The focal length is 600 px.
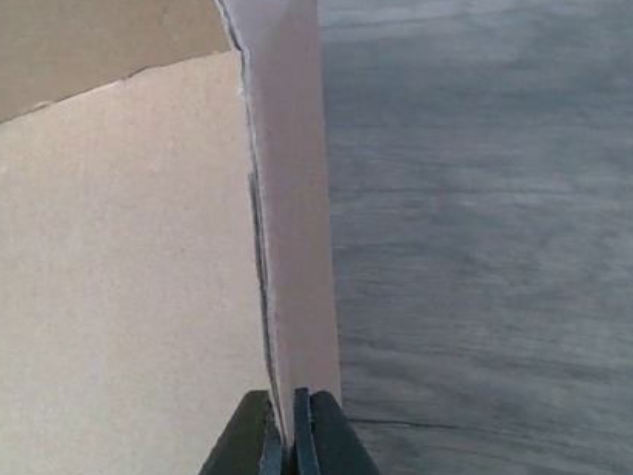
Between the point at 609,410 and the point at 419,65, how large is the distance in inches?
7.79

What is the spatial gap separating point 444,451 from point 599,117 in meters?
0.18

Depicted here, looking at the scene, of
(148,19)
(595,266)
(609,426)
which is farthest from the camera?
(595,266)

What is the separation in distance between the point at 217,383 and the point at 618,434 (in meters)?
0.16

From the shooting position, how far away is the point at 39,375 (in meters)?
0.18

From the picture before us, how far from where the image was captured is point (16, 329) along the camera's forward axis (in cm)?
18.4

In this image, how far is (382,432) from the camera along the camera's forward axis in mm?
246

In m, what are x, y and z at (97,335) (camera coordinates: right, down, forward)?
(-0.062, 0.028, 0.168)

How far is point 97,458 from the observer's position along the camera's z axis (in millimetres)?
164

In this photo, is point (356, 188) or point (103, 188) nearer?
point (103, 188)

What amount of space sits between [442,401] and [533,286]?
0.06 m

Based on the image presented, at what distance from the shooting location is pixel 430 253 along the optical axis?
0.28 metres

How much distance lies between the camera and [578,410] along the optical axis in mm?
238

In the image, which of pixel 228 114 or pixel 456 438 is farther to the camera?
pixel 456 438

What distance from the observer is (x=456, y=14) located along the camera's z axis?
13.83 inches

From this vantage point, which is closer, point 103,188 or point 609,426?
point 103,188

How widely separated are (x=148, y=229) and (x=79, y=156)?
3.7 centimetres

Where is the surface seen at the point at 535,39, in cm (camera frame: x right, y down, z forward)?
(11.9, -10.9, 33.1)

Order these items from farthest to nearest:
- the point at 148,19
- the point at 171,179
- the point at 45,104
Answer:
the point at 45,104, the point at 171,179, the point at 148,19

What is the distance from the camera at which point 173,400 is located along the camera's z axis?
155 millimetres

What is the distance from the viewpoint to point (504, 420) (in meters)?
0.24

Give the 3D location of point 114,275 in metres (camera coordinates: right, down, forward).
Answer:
(-0.057, 0.011, 0.167)

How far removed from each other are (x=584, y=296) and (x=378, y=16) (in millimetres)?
204
